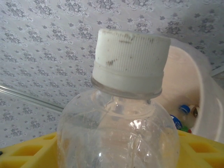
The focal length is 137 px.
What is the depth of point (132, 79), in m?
0.07
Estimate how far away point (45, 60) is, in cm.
53.3
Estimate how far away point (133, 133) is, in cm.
7.1
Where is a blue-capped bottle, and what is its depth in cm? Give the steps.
Location: (184, 109)
Edge pixels: (178, 108), (187, 127)
Apparent size = √((187 − 178)² + (127 − 108)²) = 21 px
True size ≈ 6.6 cm
Depth = focal length × true size ÷ apparent size = 137 × 6.6 ÷ 21 = 43.1 cm
